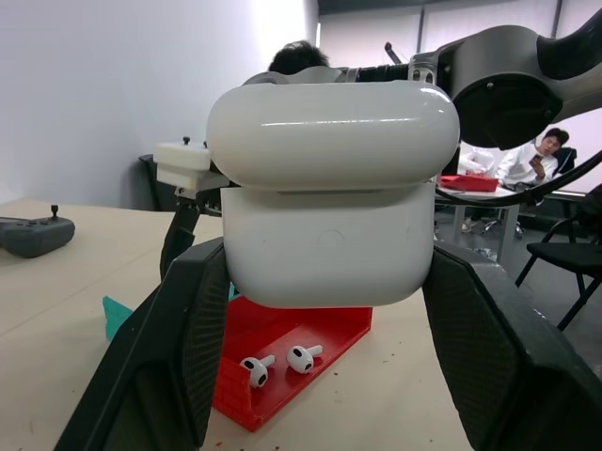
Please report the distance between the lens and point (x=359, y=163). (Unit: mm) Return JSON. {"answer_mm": 75}
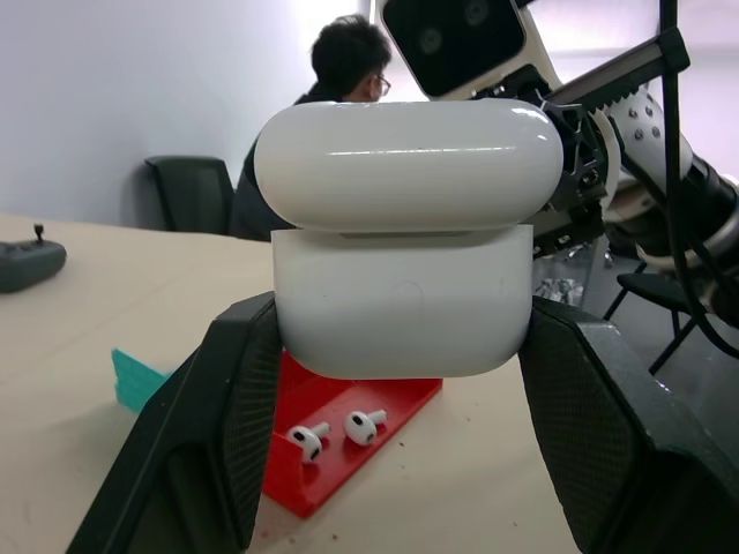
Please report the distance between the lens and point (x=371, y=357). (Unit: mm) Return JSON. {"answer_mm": 87}
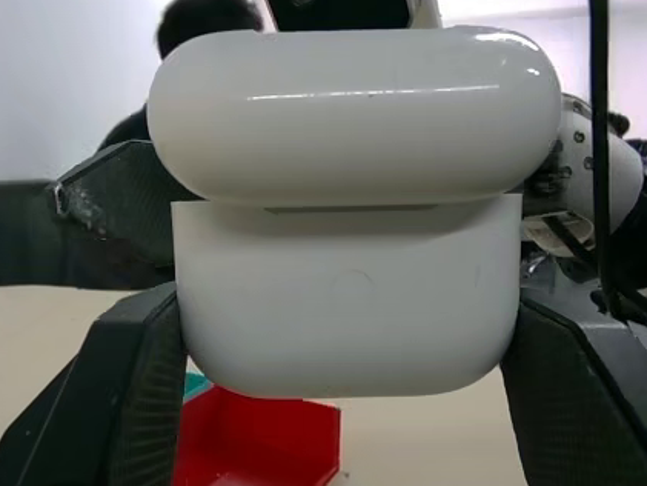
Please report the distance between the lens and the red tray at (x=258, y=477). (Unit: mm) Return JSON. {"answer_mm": 317}
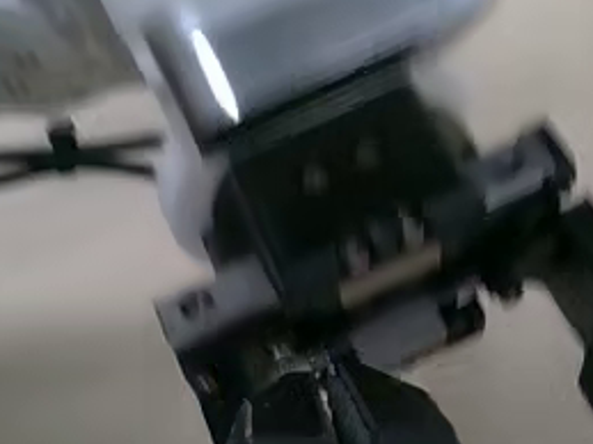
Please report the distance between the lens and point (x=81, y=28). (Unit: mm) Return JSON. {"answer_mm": 217}
